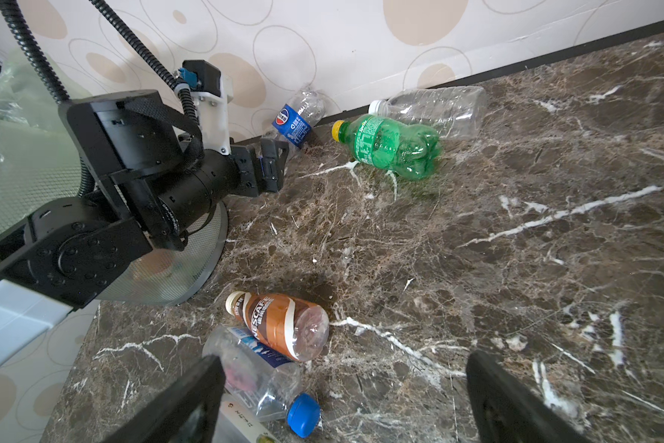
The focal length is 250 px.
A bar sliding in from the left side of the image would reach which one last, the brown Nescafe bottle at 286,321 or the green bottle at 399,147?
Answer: the green bottle
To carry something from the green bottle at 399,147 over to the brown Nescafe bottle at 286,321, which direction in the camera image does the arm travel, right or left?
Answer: left
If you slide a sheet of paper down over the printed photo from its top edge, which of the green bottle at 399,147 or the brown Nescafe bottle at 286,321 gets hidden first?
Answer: the green bottle
